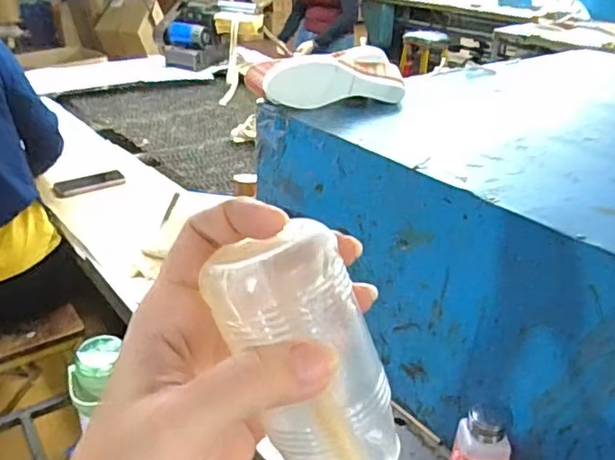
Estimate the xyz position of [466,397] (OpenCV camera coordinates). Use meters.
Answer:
(0.193, 0.203, 0.714)

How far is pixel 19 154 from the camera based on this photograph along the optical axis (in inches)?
47.38

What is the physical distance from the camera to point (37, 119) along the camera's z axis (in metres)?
1.25

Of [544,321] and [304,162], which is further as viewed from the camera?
[304,162]

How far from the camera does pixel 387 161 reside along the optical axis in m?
0.72

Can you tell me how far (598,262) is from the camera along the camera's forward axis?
1.752 ft

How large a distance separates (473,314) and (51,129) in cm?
101.4

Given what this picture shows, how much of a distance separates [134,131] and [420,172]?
1423 mm

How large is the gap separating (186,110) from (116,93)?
338 mm

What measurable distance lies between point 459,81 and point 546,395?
0.70 meters

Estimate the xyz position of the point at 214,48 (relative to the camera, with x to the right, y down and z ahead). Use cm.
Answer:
(-38.5, -74.9, 243.3)

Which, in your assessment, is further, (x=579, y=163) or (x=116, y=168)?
(x=116, y=168)

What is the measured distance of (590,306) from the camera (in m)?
0.55

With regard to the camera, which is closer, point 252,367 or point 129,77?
point 252,367

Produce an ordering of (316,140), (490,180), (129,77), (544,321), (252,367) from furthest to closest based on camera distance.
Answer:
(129,77) > (316,140) > (490,180) > (544,321) > (252,367)

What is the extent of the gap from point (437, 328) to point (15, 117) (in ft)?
3.13

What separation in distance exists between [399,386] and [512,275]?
276 mm

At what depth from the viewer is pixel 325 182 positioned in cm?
82.6

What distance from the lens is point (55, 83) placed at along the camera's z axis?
226.1 cm

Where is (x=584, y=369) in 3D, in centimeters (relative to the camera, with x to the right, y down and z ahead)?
(27.1, 13.7, 57.6)

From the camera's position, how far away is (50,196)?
1.40 meters

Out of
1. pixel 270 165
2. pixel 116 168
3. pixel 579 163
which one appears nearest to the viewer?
pixel 579 163

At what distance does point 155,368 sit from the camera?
0.19 meters
